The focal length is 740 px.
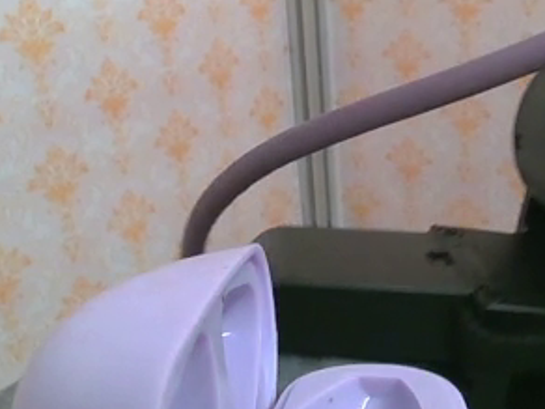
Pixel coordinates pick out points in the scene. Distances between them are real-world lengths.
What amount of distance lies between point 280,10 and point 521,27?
282mm

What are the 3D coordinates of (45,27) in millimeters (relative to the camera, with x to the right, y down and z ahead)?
(-186, -147, 633)

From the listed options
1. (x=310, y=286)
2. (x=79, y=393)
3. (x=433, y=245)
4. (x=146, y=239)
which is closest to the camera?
(x=79, y=393)

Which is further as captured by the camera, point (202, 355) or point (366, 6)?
point (366, 6)

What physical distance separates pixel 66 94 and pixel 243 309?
61.0 centimetres

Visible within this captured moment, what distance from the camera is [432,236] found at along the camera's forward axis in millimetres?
191

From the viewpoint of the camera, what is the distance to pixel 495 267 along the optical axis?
0.173m

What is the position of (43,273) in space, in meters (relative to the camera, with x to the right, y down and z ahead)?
(-0.197, 0.060, 0.666)

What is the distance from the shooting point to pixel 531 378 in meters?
0.172

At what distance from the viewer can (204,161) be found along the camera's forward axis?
31.50 inches

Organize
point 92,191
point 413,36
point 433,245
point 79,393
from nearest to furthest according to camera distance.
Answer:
point 79,393, point 433,245, point 92,191, point 413,36

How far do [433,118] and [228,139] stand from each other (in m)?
0.231

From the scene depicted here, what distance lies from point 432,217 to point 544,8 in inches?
10.90

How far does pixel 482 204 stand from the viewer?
2.667 ft

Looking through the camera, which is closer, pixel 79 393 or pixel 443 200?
pixel 79 393

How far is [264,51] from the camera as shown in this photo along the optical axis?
847mm

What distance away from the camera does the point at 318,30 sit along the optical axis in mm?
861

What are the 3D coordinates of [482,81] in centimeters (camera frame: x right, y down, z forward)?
(4.3, -2.5, 14.8)

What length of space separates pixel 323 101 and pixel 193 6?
20.9 cm

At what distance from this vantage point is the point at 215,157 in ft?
2.664

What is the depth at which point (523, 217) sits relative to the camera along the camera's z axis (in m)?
0.208

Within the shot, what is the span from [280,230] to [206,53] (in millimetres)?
620

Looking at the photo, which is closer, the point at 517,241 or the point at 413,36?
the point at 517,241
